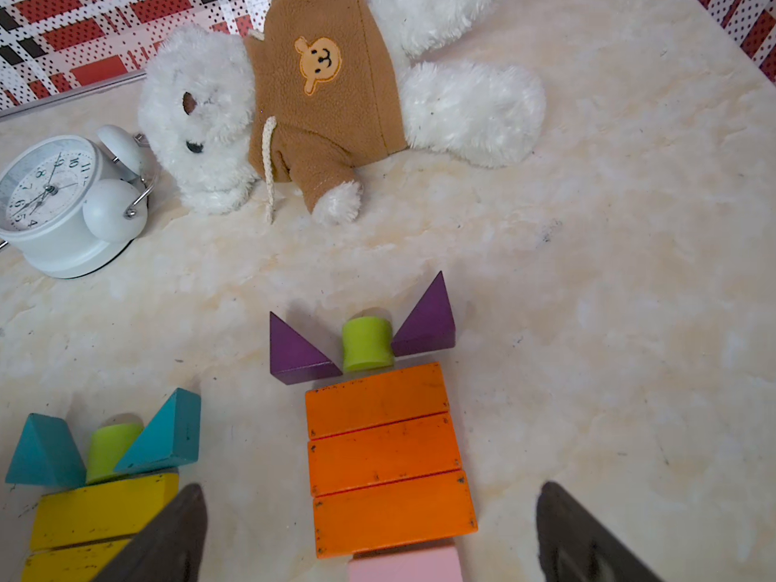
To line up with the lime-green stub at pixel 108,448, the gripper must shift left.
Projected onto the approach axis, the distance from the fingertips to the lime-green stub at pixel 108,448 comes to 12.8 centimetres.
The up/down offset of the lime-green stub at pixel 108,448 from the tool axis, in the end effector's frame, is 12.2 centimetres down.
